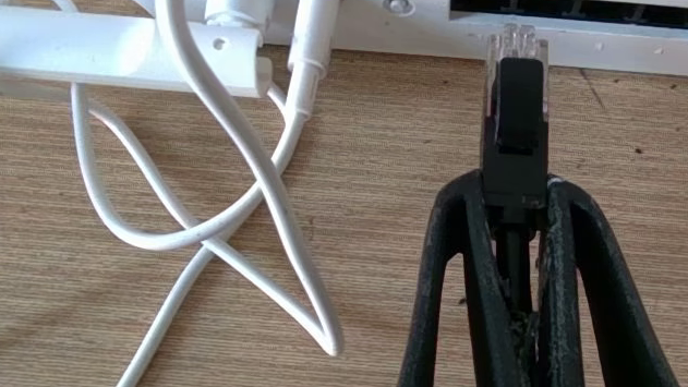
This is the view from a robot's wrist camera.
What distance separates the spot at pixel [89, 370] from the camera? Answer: 151 mm.
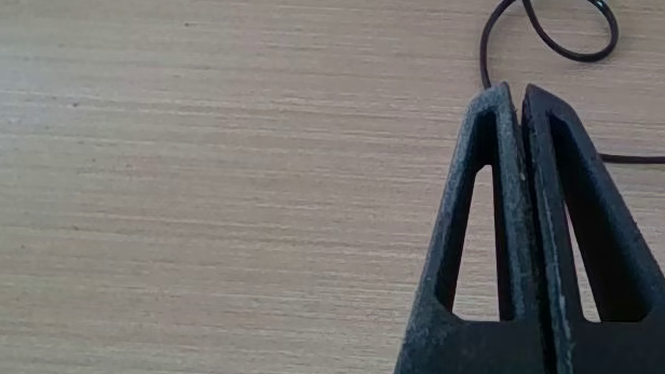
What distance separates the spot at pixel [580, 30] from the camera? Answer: 367 mm.
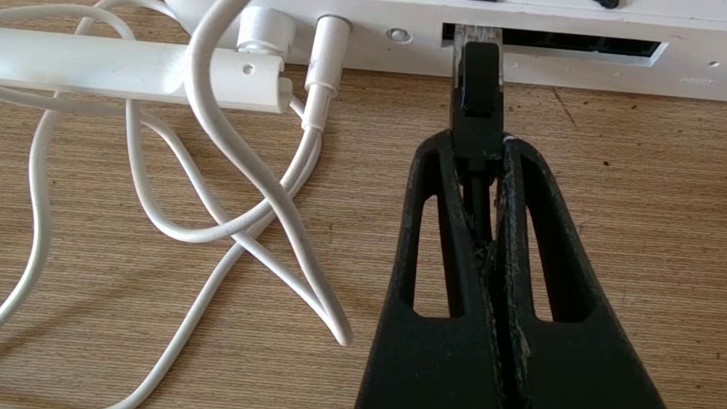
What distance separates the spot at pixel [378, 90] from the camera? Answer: 154 mm.
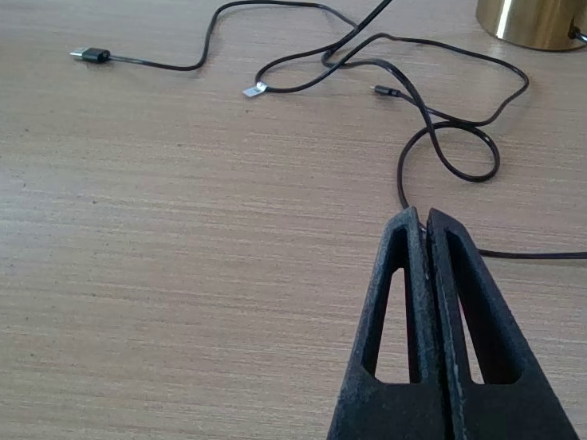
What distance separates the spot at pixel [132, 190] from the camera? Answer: 366 mm.
